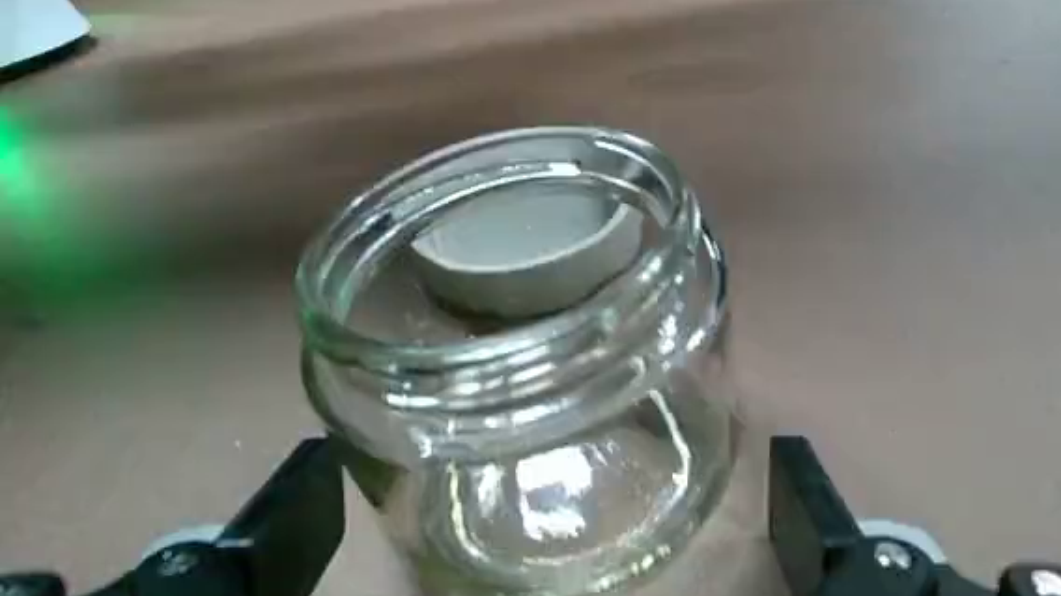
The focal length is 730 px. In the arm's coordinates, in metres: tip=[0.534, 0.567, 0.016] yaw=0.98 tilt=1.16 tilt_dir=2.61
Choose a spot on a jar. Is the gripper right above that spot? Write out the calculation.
Jar: at (529, 445)
Spot straight below the gripper: (575, 496)
Offset right in the image ≈ 0.001 m
Offset up in the image ≈ -0.022 m (measured parallel to the ground, though from here the point appears above the landing spot)
Image right, in the arm's axes = (cos(yaw), sin(yaw)) = (cos(0.98), sin(0.98)) = (0.557, 0.830)
Image up, in the arm's axes = (-sin(yaw), cos(yaw)) = (-0.830, 0.557)
Move = offset right × image right + offset up × image up = 0.001 × (0.557, 0.830) + (-0.022) × (-0.830, 0.557) = (0.019, -0.011) m
New position = tip + move = (0.534, 0.567) + (0.019, -0.011) = (0.553, 0.556) m
Distance to move = √(0.019² + (-0.011)²) = 0.022 m
Lined up (within 0.02 m)? 0.022 ≥ 0.02, so no
